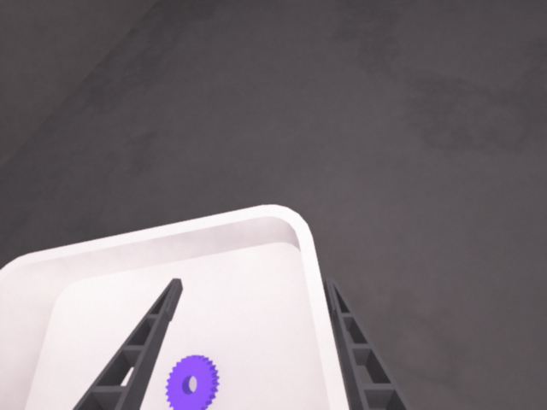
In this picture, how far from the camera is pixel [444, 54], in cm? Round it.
26 cm

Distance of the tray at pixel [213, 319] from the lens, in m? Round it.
0.18 m

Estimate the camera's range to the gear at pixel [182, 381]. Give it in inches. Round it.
6 in

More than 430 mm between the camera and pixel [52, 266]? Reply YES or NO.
NO

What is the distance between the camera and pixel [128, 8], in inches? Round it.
16 in

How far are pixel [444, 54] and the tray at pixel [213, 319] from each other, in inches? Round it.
13 in

